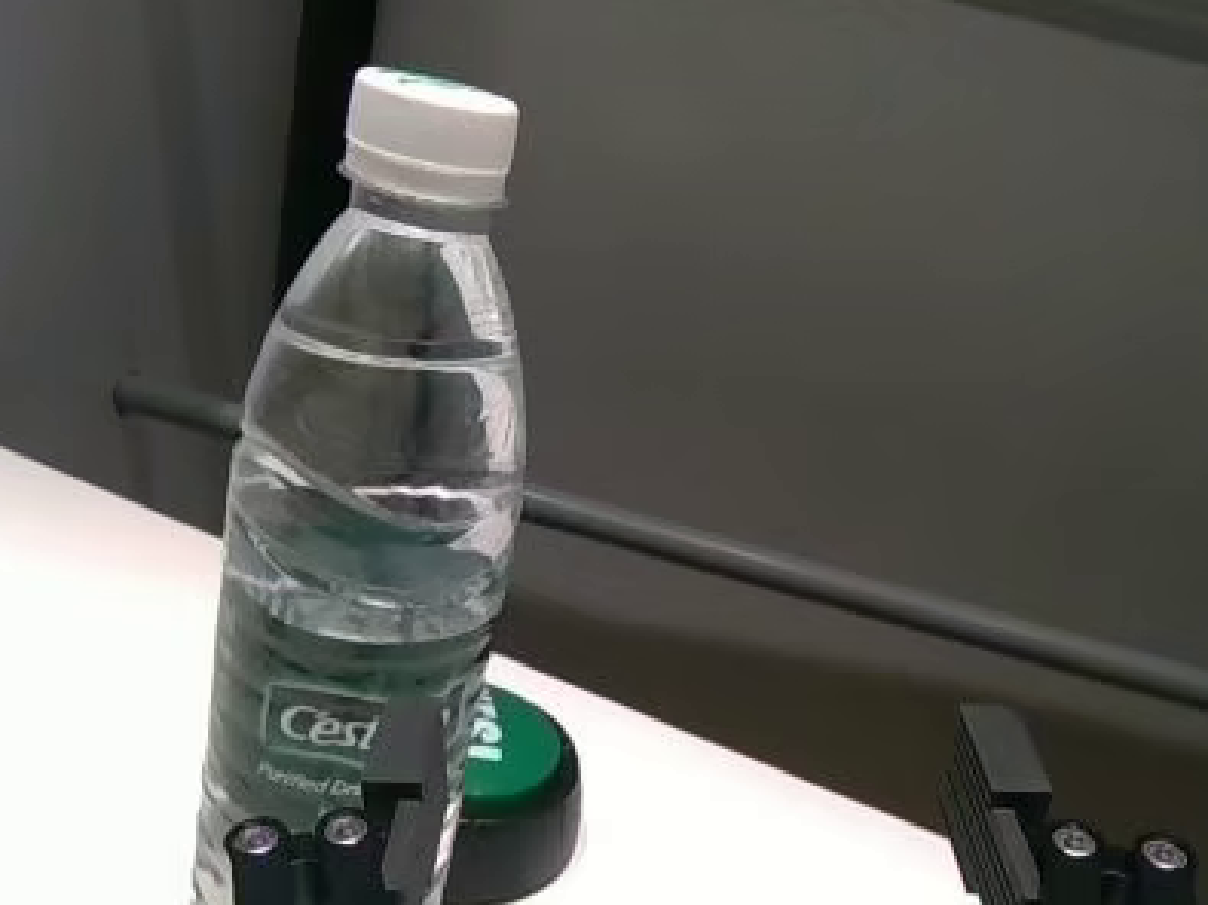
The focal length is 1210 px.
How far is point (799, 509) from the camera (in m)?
0.908
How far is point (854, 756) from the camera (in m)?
1.000
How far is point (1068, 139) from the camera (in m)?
0.767
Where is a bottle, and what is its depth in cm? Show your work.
Pixel: (377, 466)
Endpoints: (226, 525), (505, 565)
Size in pixels = √((505 - 226)² + (565 - 525)²) = 282 px
Actual size ≈ 5.8 cm
Depth = focal length × actual size / size in pixels = 1210 × 5.8 / 282 = 24.9 cm
